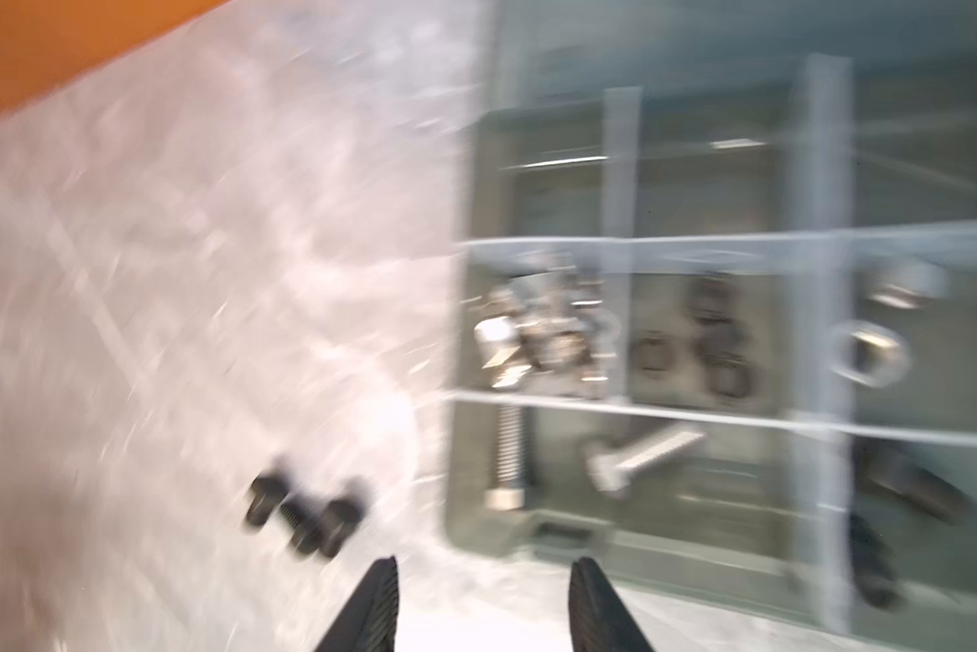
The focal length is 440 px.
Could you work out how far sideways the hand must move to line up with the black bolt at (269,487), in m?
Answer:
left: 0.14m
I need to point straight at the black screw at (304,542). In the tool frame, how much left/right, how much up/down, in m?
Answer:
left: 0.11m, down: 0.14m
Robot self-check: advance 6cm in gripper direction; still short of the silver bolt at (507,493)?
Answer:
yes
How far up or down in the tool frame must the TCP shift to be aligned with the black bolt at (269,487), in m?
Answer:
down: 0.12m
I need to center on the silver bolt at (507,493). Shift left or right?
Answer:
right
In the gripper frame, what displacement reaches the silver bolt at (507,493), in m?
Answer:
right: 0.01m, down: 0.08m, forward: 0.10m
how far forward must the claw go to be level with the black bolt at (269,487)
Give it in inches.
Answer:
6in
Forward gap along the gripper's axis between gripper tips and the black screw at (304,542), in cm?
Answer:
12cm
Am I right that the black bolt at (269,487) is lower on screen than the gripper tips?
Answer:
no
